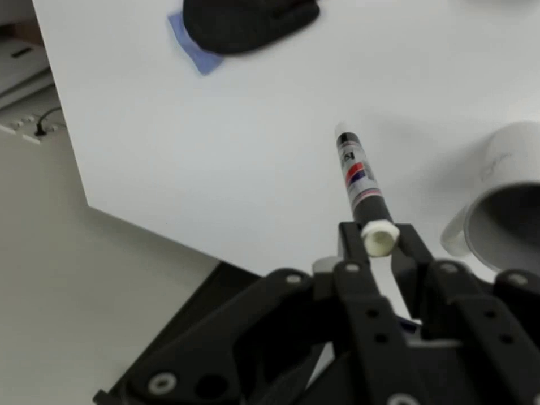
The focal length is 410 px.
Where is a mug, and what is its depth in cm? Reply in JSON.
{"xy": [533, 147], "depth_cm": 32.1}
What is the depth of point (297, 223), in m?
0.555
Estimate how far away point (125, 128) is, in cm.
58.7
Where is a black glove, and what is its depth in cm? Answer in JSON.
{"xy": [245, 25], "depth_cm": 40.6}
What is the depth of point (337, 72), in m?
0.423
